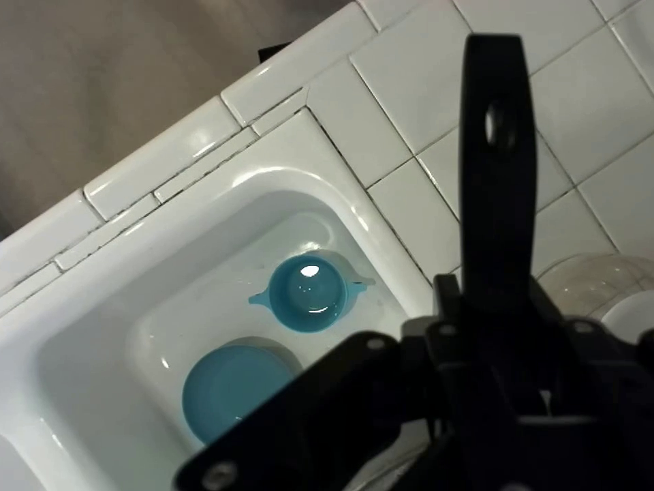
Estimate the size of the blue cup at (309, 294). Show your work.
Real size ≈ 10.0 cm
Edge pixels: (274, 271), (341, 315)
Apparent size = √((341 − 274)² + (315 − 271)²) = 80 px
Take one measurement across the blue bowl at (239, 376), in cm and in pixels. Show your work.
Real size ≈ 13.3 cm
Edge pixels: (184, 417), (270, 351)
Apparent size = √((270 − 184)² + (417 − 351)²) = 108 px
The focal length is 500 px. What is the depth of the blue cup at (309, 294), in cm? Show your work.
Distance = focal length × real size / apparent size = 500 × 10.0 / 80 = 62.5 cm
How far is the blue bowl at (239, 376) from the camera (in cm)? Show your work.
Distance = focal length × real size / apparent size = 500 × 13.3 / 108 = 61.6 cm
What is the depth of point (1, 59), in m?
1.393
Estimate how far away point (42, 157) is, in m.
1.402
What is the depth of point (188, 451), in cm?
65.4
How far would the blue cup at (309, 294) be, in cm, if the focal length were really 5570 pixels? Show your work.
Distance = focal length × real size / apparent size = 5570 × 10.0 / 80 = 696.2 cm
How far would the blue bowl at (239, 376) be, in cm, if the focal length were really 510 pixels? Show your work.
Distance = focal length × real size / apparent size = 510 × 13.3 / 108 = 62.8 cm
